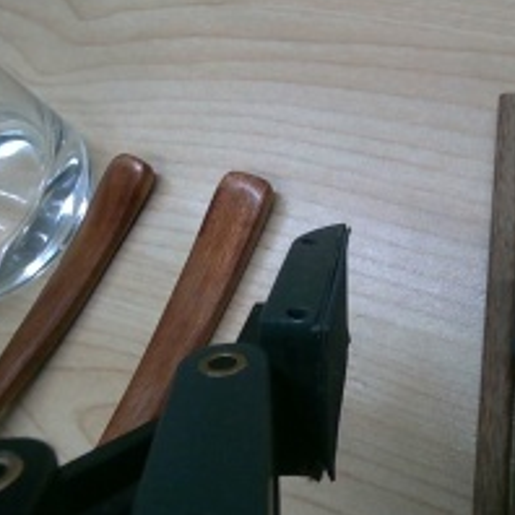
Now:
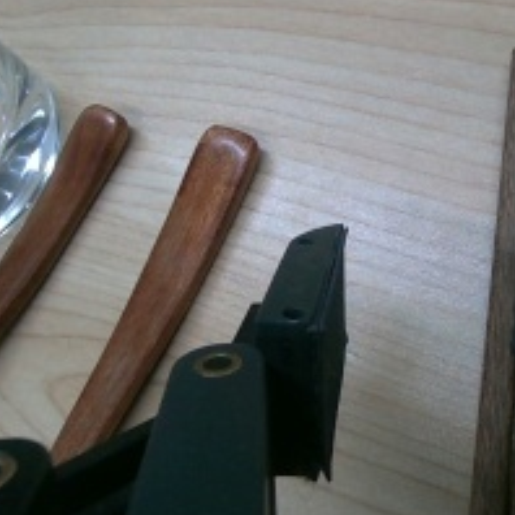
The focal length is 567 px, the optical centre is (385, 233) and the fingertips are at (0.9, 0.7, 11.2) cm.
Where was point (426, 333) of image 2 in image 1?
[429, 362]
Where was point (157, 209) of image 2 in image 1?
[179, 249]
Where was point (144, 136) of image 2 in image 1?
[167, 182]
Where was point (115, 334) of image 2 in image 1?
[141, 365]
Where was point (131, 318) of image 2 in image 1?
[155, 351]
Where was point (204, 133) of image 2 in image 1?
[222, 178]
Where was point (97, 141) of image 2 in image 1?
[125, 187]
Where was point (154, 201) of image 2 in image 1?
[177, 242]
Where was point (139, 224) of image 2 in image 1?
[163, 264]
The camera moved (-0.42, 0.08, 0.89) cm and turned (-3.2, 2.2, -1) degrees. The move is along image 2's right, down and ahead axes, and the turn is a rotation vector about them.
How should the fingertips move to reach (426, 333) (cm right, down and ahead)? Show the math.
In image 1: (429, 362)
Lens distortion: small
Corrected for the turn = (429, 362) rotated by (3.2, -2.2, 1) degrees = (405, 329)
Disparity in x = 405 - 426 = -21 px
Pixels from centre = 405 - 385 = 20 px
Depth = (focal length × move right - pixels from centre × move ahead) / disparity = (567 × (-0.42) - 20 × 0.89) / (-21) = (-238.14 - 17.8) / (-21) = -255.94 / (-21) = 12.2 cm
Right of the camera = (x - centre x) × depth / focal length = (426 - 385) × 12.2 / 567 = 0.9 cm
Down from the camera = (y - centre y) × depth / focal length = (333 - 233) × 12.2 / 567 = 2.2 cm
Offset = (right, down, depth) - fingertips = (0.9, 2.2, 12.2) - (0.9, 0.7, 11.2) = (0.0, 1.5, 1.0) cm
If I closed now, would that point be between the fingertips? maybe
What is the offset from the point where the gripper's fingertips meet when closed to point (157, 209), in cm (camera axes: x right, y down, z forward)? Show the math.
In image 1: (179, 249)
Lens distortion: small
Corrected for the turn = (179, 249) rotated by (3.2, -2.2, 1) degrees = (154, 213)
Disparity in y = 213 - 209 = 4 px, too small to triangulate
Depth ≈ 14.5 cm
Right of the camera = (x - centre x) × depth / focal length = (157 - 385) × 14.5 / 567 = -5.8 cm
Down from the camera = (y - centre y) × depth / focal length = (209 - 233) × 14.5 / 567 = -0.6 cm
Offset = (right, down, depth) - fingertips = (-5.8, -0.6, 14.5) - (0.9, 0.7, 11.2) = (-6.7, -1.3, 3.3) cm
If I closed now, would that point be between the fingertips? no
